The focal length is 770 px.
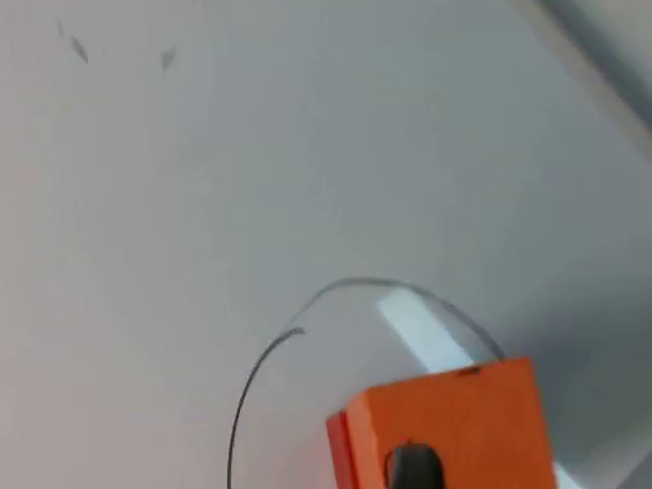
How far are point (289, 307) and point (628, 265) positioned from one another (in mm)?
160

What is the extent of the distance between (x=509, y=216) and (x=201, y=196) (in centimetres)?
14.1

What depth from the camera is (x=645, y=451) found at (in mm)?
335

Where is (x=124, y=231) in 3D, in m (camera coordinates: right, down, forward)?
(-0.087, -0.005, 0.338)

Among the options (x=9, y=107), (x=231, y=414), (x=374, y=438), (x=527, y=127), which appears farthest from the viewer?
(x=527, y=127)

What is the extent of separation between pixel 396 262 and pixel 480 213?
0.155ft

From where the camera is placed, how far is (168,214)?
13.46 inches

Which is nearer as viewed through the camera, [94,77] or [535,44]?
[94,77]

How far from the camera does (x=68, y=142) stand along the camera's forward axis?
0.35 metres

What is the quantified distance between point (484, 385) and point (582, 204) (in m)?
0.17

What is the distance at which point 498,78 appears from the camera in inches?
14.80

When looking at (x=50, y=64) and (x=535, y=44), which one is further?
(x=535, y=44)

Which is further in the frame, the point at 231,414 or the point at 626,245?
the point at 626,245

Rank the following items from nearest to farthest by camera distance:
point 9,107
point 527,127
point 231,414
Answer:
point 231,414
point 9,107
point 527,127

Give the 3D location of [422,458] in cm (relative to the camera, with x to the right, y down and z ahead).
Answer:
(1.4, 3.0, 10.8)

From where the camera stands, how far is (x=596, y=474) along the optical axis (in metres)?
0.33

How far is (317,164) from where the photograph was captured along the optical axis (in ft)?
1.16

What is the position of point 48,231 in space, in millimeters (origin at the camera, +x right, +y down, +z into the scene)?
(-118, -5, 336)

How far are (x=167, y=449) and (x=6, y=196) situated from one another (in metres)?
0.13

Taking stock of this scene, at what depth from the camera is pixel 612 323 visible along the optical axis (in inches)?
13.73

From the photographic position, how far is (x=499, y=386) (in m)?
0.23

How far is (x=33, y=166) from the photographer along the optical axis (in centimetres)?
34.2

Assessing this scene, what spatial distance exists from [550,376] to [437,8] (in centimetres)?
18.5
